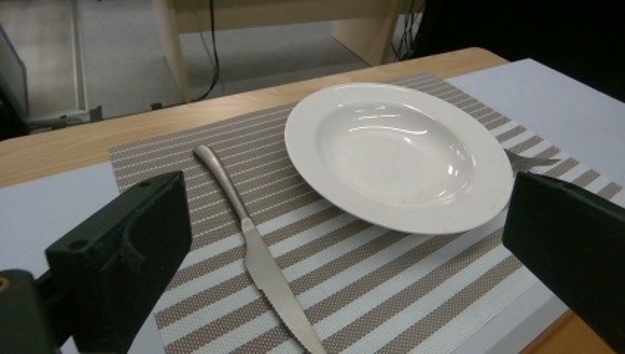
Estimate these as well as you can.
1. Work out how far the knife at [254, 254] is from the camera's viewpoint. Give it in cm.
24.1 centimeters
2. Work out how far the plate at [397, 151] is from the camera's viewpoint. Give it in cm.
34.1 centimeters
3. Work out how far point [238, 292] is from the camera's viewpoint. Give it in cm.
22.2 centimeters
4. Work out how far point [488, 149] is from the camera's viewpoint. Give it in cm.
31.4 centimeters
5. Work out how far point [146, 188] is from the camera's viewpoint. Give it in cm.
7.8 centimeters
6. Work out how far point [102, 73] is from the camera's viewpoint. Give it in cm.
175.9 centimeters
